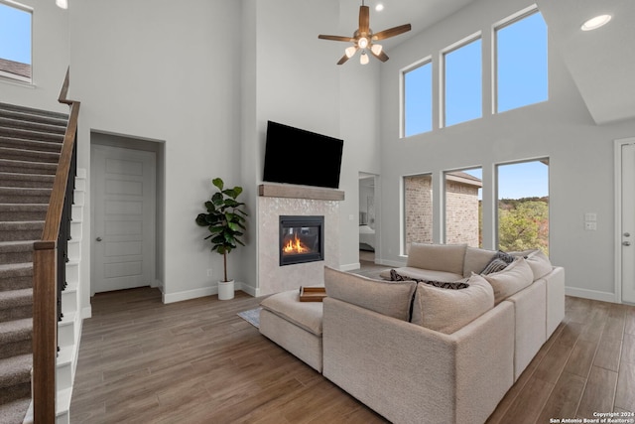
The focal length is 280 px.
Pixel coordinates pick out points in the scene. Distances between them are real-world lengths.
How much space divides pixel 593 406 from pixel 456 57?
6.19m

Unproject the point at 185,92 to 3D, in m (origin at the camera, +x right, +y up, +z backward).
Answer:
(-2.03, 1.82, -4.31)

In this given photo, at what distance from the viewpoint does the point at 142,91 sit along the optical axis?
396cm

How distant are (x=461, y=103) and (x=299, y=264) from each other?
4.64 metres

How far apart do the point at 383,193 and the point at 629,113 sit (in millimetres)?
4311

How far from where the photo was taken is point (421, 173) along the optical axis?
636 cm

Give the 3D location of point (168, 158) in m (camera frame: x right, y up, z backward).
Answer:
(-2.19, 0.79, -4.14)

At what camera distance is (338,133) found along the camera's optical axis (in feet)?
18.0

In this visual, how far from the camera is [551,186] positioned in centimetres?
455

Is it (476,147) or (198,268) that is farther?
(476,147)

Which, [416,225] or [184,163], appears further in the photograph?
[416,225]

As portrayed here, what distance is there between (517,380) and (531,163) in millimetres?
4089

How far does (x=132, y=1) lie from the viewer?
3891mm

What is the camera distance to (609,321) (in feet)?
10.8

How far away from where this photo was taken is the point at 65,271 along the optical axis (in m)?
2.32

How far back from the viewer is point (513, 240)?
16.7 ft

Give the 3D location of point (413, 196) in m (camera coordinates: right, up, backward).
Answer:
(2.29, 0.38, -6.73)

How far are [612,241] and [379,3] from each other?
18.0 ft

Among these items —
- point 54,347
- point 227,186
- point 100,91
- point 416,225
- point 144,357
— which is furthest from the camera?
point 416,225

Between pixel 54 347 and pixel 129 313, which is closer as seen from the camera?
pixel 54 347

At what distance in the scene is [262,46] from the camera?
4516 millimetres

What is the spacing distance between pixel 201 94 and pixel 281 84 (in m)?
1.28

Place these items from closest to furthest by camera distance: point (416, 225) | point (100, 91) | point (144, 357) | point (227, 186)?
point (144, 357) < point (100, 91) < point (227, 186) < point (416, 225)
